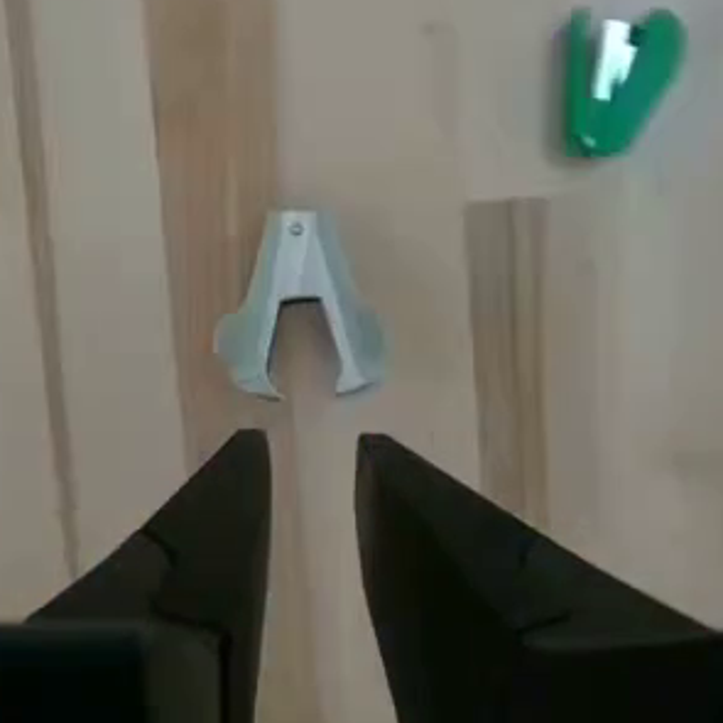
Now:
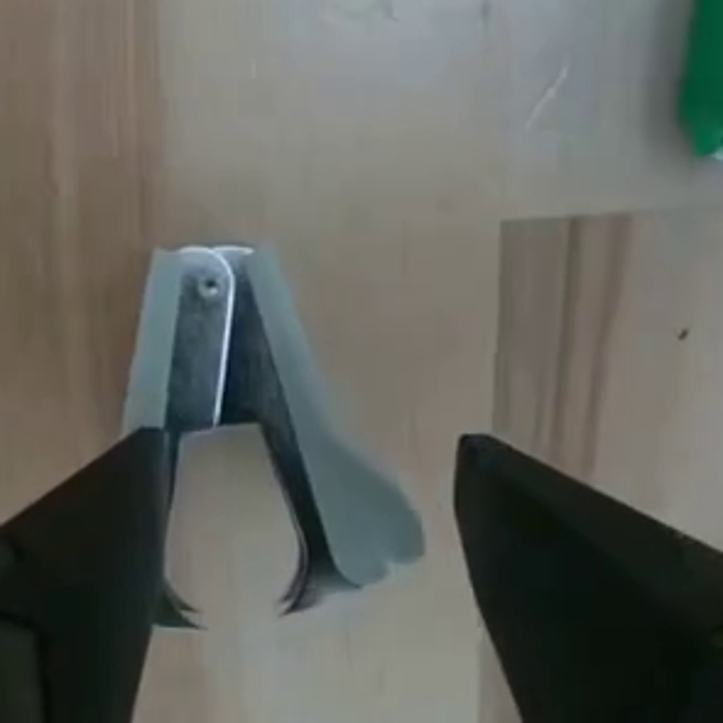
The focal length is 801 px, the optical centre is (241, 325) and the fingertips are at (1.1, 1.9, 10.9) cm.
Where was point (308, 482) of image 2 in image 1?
[337, 327]
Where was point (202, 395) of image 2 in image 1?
[289, 282]
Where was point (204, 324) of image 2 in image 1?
[292, 247]
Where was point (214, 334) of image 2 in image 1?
[297, 251]
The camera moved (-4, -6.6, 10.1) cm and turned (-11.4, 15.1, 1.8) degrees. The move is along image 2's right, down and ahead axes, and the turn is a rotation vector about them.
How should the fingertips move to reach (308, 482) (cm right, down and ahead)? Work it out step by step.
Same point in image 1: (337, 327)
Lens distortion: small
With the camera's turn undone = (337, 327) rotated by (11.4, -15.1, -1.8) degrees = (121, 165)
Shift in y = 165 - 482 = -317 px
Pixels from centre = 165 - 325 = -160 px
Depth = (focal length * move down - pixels from centre * move ahead) / shift = (801 * (-6.6) - (-160) * 10.1) / (-317) = (-5286.6 - (-1616)) / (-317) = -3670.6 / (-317) = 11.6 cm
Right of the camera = (x - centre x) * depth / focal length = (308 - 241) * 11.6 / 801 = 1.0 cm
Down from the camera = (y - centre y) * depth / focal length = (482 - 325) * 11.6 / 801 = 2.3 cm
From the fingertips = (right, down, depth) - fingertips = (1.0, 2.3, 11.6) - (1.1, 1.9, 10.9) = (-0.1, 0.4, 0.7) cm
Between the fingers? yes
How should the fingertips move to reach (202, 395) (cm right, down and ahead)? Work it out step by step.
Same point in image 1: (289, 282)
Lens distortion: small
With the camera's turn undone = (289, 282) rotated by (11.4, -15.1, -1.8) degrees = (69, 117)
Shift in y = 117 - 395 = -278 px
Pixels from centre = 117 - 325 = -208 px
Depth = (focal length * move down - pixels from centre * move ahead) / shift = (801 * (-6.6) - (-208) * 10.1) / (-278) = (-5286.6 - (-2100.8)) / (-278) = -3185.8 / (-278) = 11.5 cm
Right of the camera = (x - centre x) * depth / focal length = (202 - 241) * 11.5 / 801 = -0.6 cm
Down from the camera = (y - centre y) * depth / focal length = (395 - 325) * 11.5 / 801 = 1.0 cm
From the fingertips = (right, down, depth) - fingertips = (-0.6, 1.0, 11.5) - (1.1, 1.9, 10.9) = (-1.7, -0.9, 0.6) cm
Between the fingers? maybe
